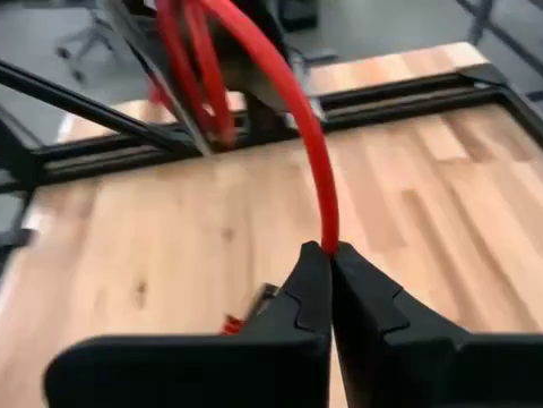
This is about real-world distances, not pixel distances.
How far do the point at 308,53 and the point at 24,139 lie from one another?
198.1 centimetres

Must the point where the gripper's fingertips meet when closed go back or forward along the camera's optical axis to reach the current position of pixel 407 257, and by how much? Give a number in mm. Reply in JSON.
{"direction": "forward", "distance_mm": 300}

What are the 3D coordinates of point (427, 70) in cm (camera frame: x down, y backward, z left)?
(-23.6, -63.0, -27.7)

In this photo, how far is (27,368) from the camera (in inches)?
15.60

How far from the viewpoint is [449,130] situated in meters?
0.527

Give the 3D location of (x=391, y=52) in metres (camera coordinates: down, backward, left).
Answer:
(-0.903, -2.134, -0.724)

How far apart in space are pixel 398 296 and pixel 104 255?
47.2 cm

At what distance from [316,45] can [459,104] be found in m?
1.948

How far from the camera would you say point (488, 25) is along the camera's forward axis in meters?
2.179

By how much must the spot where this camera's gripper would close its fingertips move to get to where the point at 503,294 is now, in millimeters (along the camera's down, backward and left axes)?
(76, -256, -225)

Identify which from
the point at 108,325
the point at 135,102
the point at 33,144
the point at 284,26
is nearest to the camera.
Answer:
the point at 108,325

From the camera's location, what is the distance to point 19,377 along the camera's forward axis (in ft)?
1.284

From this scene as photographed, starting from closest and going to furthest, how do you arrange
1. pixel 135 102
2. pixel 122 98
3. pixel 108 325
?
pixel 108 325, pixel 135 102, pixel 122 98

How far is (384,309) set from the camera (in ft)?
0.214

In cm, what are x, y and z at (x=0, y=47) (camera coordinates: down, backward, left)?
(-119.4, -287.5, 205.8)

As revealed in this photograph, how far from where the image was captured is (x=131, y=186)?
55.2 cm

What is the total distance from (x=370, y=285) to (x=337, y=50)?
239.1 cm

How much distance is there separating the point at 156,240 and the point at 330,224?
417mm

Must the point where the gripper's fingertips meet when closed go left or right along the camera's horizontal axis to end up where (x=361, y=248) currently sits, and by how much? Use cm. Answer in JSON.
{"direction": "right", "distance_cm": 9.0}

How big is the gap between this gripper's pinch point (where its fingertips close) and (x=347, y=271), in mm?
27

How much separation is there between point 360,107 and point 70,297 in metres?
0.479

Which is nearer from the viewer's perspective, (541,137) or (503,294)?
(503,294)

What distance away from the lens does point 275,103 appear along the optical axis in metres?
0.515

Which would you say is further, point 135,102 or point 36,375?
point 135,102

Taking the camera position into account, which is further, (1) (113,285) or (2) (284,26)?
(2) (284,26)

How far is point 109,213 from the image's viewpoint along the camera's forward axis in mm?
523

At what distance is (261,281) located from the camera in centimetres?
41.9
